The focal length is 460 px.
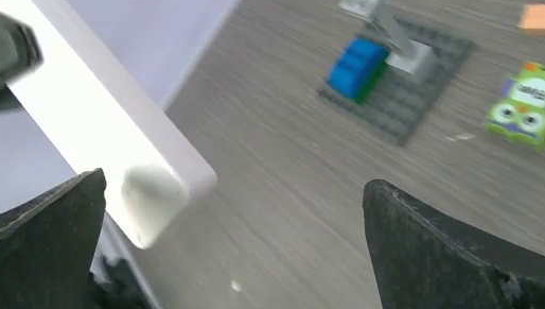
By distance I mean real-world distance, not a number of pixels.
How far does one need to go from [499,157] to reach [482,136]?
25 mm

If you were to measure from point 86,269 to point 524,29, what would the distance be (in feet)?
1.46

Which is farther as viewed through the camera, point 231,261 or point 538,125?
point 231,261

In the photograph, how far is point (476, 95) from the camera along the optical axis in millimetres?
451

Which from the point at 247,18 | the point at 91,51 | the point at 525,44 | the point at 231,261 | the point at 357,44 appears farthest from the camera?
the point at 247,18

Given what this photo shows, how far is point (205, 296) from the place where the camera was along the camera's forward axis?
0.56 m

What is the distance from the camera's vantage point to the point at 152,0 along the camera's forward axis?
71.4cm

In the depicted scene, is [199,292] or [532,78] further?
[199,292]

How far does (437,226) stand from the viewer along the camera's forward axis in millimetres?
102

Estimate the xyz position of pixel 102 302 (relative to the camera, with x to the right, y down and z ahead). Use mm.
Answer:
(-205, 177, 545)

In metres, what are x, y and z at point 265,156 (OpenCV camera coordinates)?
(-0.010, 0.002, 0.578)

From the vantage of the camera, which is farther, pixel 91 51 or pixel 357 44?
pixel 357 44

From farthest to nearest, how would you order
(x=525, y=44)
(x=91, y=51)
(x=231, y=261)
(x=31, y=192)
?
(x=31, y=192)
(x=231, y=261)
(x=525, y=44)
(x=91, y=51)

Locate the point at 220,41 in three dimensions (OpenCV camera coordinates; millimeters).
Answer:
(-84, -178, 714)

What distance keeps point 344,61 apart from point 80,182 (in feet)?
1.32

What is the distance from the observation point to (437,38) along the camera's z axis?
48.6 cm

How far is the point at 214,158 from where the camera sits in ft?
2.07

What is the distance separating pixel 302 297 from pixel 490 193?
0.681 ft

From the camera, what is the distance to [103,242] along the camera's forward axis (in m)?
0.70

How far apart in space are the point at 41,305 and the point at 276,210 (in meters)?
0.44

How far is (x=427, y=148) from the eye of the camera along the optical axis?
0.46m

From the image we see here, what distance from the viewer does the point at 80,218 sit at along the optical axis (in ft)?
0.41

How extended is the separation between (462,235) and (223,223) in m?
0.50
